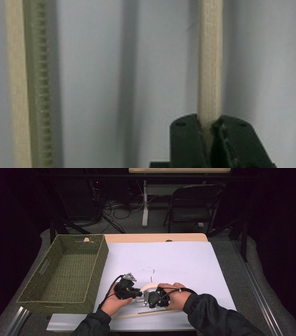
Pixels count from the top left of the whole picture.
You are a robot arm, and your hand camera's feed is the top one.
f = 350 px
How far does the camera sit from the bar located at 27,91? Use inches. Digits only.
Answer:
3.9
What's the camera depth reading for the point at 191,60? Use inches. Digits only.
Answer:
5.3
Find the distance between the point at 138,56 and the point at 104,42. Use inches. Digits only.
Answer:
0.5
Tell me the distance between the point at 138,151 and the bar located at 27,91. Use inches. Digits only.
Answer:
1.9
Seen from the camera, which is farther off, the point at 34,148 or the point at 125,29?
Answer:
point at 125,29
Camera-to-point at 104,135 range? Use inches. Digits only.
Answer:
5.0
